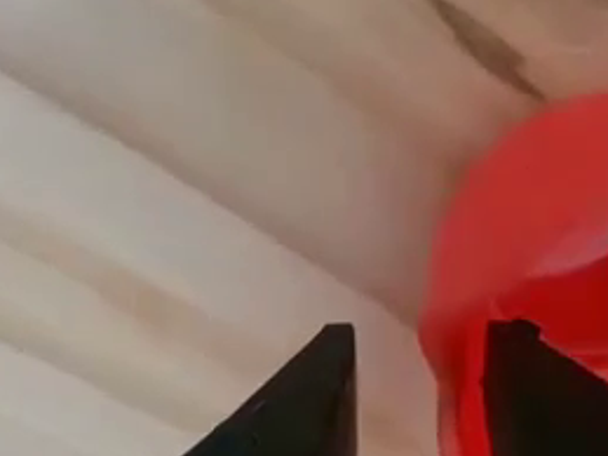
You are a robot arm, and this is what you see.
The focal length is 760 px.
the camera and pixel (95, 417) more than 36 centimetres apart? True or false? False
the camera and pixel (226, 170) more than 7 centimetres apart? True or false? True
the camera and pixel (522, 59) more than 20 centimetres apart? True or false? False
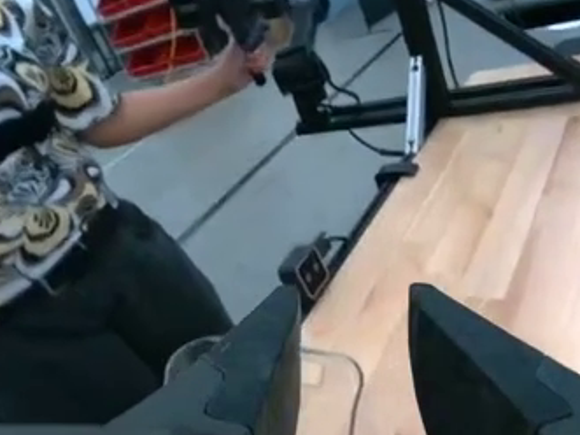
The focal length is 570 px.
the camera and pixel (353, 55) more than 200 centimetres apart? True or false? True
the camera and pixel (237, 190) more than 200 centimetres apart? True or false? True
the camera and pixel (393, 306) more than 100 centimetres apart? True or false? False
